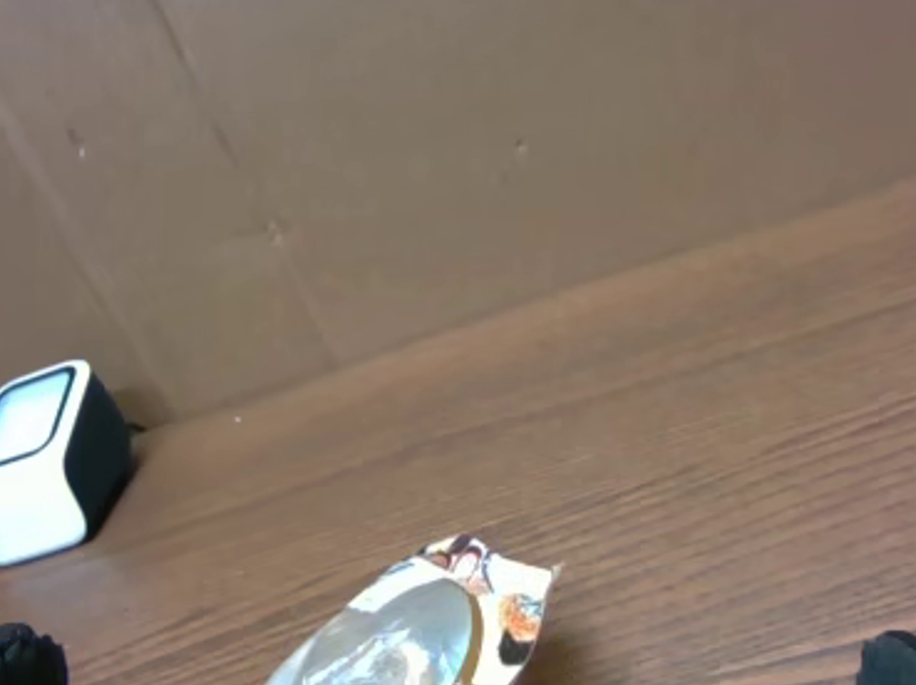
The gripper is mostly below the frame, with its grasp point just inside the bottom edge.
How far must I push the gripper forward so the fingertips line up with the packet at x=408, y=666 in cm?
Answer:
13.5 cm
Which way, and how far, should the hand shift sideways to be centered on the packet at x=408, y=666 in cm?
Answer:
2.3 cm left
